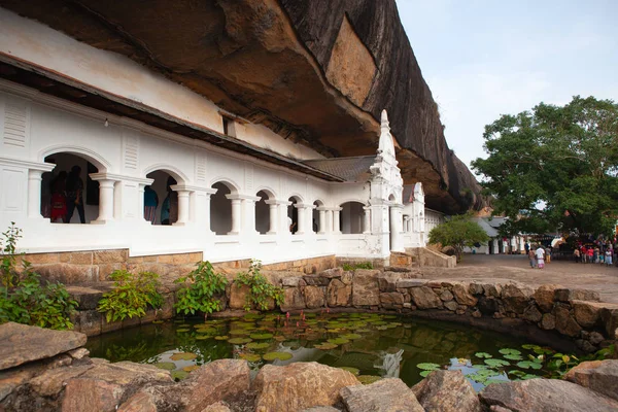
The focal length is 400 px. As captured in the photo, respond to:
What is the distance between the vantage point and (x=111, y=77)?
1009cm

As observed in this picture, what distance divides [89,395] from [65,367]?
0.73 m

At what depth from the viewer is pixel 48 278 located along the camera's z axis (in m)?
6.29

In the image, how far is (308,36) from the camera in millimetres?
11250

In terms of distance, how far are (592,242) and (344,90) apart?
18617 millimetres

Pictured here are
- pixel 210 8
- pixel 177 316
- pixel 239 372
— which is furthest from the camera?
pixel 210 8

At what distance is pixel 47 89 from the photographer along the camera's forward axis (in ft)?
21.8

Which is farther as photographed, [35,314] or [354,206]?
[354,206]

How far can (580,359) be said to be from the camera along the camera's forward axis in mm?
5723

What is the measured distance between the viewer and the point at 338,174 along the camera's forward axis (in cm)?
1686

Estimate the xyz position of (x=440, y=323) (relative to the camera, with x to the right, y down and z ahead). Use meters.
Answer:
(2.71, 2.43, 8.28)

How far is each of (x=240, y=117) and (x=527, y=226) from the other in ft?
56.7

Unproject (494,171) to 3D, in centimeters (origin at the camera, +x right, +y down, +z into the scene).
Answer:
(1093, -203, 2361)

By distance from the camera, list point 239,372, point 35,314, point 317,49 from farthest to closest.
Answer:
1. point 317,49
2. point 35,314
3. point 239,372

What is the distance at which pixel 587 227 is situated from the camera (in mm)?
21156

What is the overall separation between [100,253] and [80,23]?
5.18 meters

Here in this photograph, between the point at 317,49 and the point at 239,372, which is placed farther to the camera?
the point at 317,49

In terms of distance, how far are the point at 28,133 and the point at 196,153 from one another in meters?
4.11

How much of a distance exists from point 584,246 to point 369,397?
905 inches

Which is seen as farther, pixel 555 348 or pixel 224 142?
pixel 224 142

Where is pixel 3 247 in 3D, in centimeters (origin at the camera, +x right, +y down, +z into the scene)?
(-468, 64, 616)

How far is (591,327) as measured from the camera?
20.0ft

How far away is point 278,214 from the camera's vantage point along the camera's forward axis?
1405 cm
